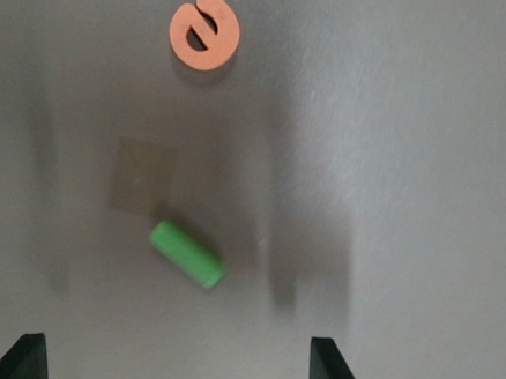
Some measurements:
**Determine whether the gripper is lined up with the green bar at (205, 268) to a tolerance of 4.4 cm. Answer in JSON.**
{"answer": true}

